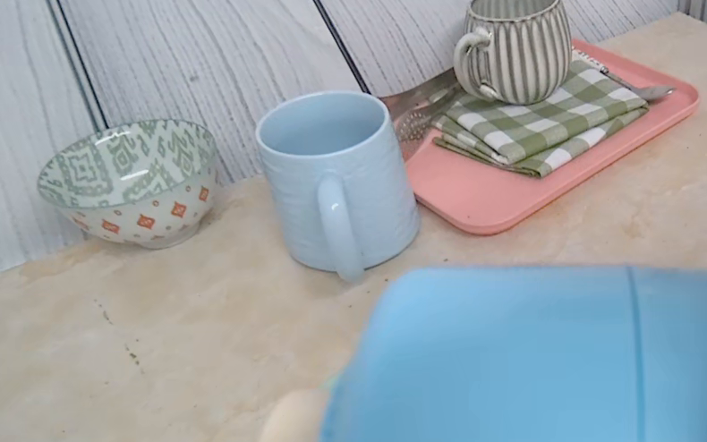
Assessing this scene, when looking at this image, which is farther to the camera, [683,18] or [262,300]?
[683,18]

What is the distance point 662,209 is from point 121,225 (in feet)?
1.288

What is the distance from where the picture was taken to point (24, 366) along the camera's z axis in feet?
1.481

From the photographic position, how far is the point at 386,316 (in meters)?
0.071

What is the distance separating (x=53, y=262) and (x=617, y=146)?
1.466 feet

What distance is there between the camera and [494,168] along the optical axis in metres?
0.526

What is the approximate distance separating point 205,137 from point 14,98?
0.115 meters

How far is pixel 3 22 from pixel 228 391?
11.15 inches

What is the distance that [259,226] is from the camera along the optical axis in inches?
20.75

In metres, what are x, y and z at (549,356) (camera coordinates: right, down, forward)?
(0.020, 0.013, 0.060)

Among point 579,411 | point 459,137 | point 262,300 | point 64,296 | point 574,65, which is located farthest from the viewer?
point 574,65

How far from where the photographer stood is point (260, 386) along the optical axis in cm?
39.1

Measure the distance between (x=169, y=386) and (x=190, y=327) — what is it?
0.162 ft

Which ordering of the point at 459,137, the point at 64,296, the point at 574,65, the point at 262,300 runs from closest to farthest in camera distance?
the point at 262,300 < the point at 64,296 < the point at 459,137 < the point at 574,65

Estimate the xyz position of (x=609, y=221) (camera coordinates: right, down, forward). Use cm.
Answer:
(19.4, -0.5, 44.6)

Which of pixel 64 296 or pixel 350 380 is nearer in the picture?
pixel 350 380

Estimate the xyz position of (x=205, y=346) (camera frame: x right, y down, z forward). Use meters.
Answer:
(-0.090, 0.079, 0.429)

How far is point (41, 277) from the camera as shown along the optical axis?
52.4 cm

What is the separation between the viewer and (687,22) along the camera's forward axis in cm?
71.3

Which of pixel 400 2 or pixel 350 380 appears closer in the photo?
pixel 350 380

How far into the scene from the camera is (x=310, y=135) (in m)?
0.490

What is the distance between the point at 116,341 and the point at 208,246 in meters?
0.096

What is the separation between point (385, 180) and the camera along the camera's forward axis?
44.4cm
